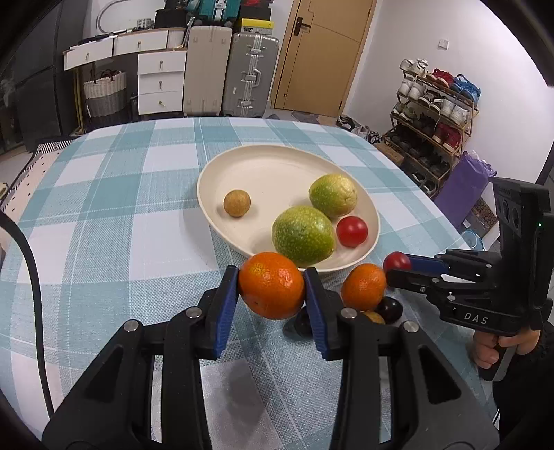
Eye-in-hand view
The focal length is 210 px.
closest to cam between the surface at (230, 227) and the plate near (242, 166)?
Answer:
The surface at (230, 227)
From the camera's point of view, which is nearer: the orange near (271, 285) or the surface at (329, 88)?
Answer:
The orange near (271, 285)
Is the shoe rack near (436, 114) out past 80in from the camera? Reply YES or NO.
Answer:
NO
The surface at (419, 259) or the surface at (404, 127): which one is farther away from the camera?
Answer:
The surface at (404, 127)
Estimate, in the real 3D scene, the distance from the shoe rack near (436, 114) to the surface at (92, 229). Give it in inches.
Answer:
71.9in
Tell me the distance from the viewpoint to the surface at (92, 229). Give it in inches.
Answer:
6.3in
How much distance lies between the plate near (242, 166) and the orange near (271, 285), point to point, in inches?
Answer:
7.6in
